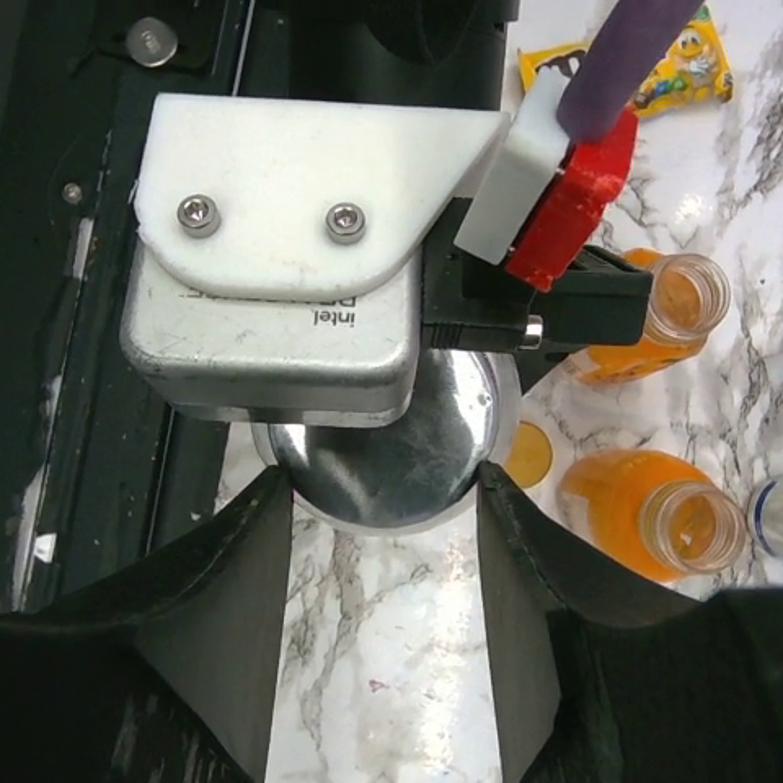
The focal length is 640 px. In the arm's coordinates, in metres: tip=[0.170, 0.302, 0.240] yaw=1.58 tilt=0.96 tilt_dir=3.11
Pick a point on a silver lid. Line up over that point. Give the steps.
Silver lid: at (398, 477)
Going straight down, the gripper lands at: (385, 478)
Gap right in the image ≈ 0.004 m
Gap up in the image ≈ 0.001 m
Image right, in the arm's axes = (cos(yaw), sin(yaw)) = (cos(1.58), sin(1.58)) = (-0.009, 1.000)
Image up, in the arm's axes = (-sin(yaw), cos(yaw)) = (-1.000, -0.009)
Move = gap right × image right + gap up × image up = 0.004 × (-0.009, 1.000) + 0.001 × (-1.000, -0.009) = (-0.001, 0.004) m
Target = tip + move = (0.170, 0.302) + (-0.001, 0.004) = (0.169, 0.306) m
Length of the move = √((-0.001)² + 0.004²) = 0.004 m
Lined up already (within 0.02 m)? 0.004 < 0.02, so yes
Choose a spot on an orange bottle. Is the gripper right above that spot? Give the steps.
Orange bottle: at (689, 305)
Going straight down, the gripper lands at: (385, 478)
Gap right in the image ≈ 0.135 m
Gap up in the image ≈ 0.068 m
Image right, in the arm's axes = (cos(yaw), sin(yaw)) = (cos(1.58), sin(1.58)) = (-0.009, 1.000)
Image up, in the arm's axes = (-sin(yaw), cos(yaw)) = (-1.000, -0.009)
Move = gap right × image right + gap up × image up = 0.135 × (-0.009, 1.000) + 0.068 × (-1.000, -0.009) = (-0.069, 0.134) m
Target = tip + move = (0.170, 0.302) + (-0.069, 0.134) = (0.101, 0.436) m
Length of the move = √((-0.069)² + 0.134²) = 0.151 m
Lined up (within 0.02 m)? 0.151 ≥ 0.02, so no
